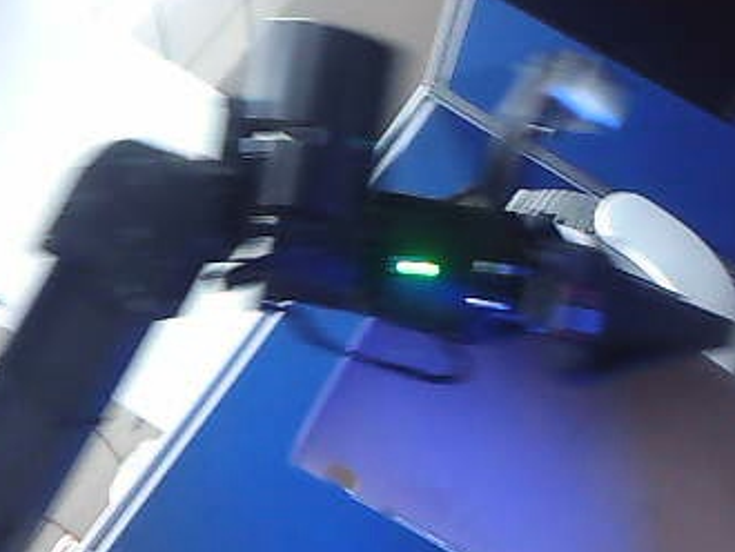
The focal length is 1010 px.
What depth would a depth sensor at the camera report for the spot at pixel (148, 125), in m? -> From the lens, the spot at pixel (148, 125) is about 2.21 m away.
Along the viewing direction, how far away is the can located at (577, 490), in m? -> Looking through the camera, the can located at (577, 490) is about 0.51 m away.
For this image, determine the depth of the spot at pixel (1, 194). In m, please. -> Measured from the camera, the spot at pixel (1, 194) is 2.14 m away.
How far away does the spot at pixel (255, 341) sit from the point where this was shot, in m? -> The range from the camera to the spot at pixel (255, 341) is 0.97 m.
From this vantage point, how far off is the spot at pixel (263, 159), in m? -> The distance from the camera to the spot at pixel (263, 159) comes out to 0.42 m.
